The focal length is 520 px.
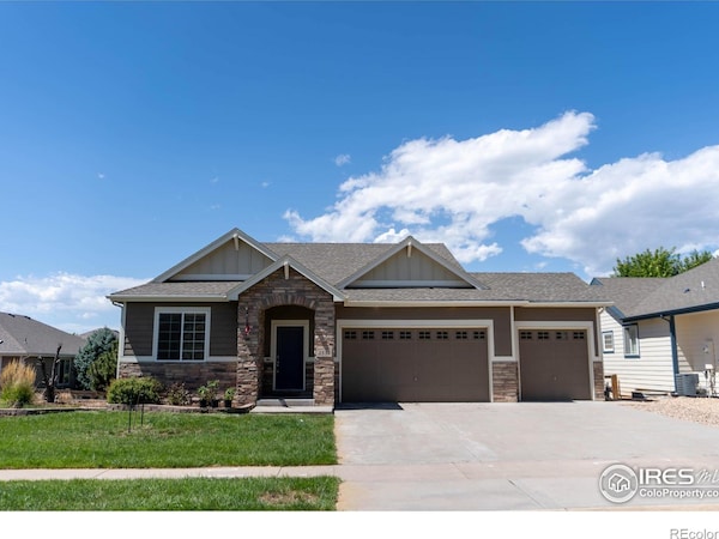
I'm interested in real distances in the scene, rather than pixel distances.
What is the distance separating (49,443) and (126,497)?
4612 mm

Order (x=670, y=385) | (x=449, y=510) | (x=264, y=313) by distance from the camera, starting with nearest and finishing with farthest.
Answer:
(x=449, y=510)
(x=264, y=313)
(x=670, y=385)

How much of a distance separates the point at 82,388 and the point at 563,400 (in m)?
18.7

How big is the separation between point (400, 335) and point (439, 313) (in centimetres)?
142

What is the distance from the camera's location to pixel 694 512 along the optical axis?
18.2 feet

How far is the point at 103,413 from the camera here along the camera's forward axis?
44.0ft

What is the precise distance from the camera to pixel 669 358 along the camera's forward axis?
1912 centimetres

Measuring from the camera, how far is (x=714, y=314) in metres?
17.7

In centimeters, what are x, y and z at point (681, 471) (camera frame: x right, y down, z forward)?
(461, 290, 749)

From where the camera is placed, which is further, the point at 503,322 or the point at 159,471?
the point at 503,322

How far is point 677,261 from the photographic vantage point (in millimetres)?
45311

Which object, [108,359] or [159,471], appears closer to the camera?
[159,471]

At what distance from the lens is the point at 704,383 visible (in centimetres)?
1761

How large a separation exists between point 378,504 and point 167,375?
11450 mm

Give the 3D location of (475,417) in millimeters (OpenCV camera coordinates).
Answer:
(2921, 3742, 13221)

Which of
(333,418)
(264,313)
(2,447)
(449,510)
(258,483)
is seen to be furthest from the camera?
(264,313)

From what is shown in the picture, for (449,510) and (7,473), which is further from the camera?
(7,473)

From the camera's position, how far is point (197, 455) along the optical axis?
8.47 meters

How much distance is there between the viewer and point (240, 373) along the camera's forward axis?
14773mm

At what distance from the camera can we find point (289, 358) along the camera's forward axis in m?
16.9

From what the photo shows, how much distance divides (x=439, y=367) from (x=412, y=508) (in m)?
11.1

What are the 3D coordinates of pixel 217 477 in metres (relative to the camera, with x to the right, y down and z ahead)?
(-1.94, 2.84, 7.16)

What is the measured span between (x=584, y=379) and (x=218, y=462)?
13235 mm
